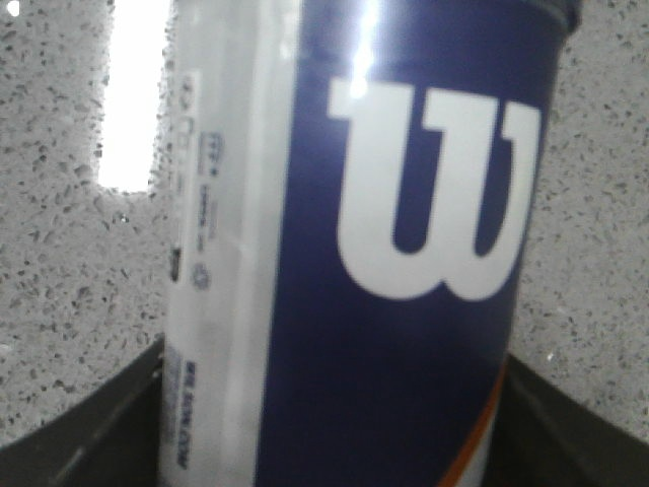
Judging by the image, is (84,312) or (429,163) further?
(84,312)

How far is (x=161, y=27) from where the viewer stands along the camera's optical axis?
13.5cm

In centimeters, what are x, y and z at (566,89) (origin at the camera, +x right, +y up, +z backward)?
(7.6, 4.4, -15.6)

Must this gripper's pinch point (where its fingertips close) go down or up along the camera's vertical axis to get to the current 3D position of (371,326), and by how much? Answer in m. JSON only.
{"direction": "up", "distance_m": 0.019}

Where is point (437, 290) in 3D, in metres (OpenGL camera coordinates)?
(0.017, -0.008, -0.071)

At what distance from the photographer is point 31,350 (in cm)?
14.2

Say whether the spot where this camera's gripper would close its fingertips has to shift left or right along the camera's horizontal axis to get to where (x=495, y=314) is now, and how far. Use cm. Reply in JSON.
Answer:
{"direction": "right", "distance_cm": 2.4}

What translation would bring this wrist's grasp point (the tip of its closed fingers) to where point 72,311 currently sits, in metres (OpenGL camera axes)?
(-0.073, 0.009, -0.026)

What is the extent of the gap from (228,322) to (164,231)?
0.08m

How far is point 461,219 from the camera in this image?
0.234 feet

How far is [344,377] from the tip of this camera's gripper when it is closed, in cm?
5.0

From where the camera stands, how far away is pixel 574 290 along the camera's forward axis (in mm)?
166

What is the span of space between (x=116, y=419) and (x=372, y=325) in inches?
1.50

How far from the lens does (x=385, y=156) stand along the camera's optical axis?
6.6cm

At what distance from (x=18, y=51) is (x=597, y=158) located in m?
0.17

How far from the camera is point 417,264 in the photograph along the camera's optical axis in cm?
7.0

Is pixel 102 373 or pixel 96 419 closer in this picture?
pixel 96 419

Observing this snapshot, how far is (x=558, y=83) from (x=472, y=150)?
4.18 inches

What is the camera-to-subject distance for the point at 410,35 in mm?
64

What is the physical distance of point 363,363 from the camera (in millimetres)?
68

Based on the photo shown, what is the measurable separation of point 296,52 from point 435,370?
0.05 metres

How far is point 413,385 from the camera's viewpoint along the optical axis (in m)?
0.07

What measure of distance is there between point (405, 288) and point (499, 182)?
2.1 cm

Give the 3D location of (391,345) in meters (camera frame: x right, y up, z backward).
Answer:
(0.010, -0.016, -0.069)

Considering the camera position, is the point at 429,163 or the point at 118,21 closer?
the point at 429,163
